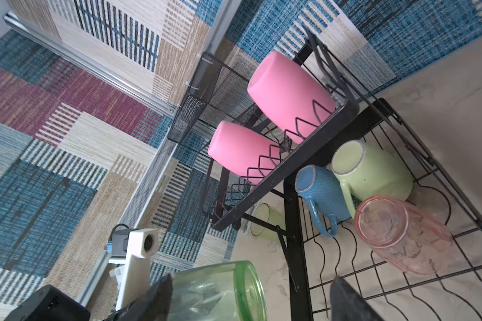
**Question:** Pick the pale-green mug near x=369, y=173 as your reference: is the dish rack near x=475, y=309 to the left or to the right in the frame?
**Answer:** right

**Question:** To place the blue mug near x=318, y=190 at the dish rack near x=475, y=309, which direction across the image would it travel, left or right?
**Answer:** right

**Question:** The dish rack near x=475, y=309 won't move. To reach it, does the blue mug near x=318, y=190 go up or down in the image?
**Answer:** down

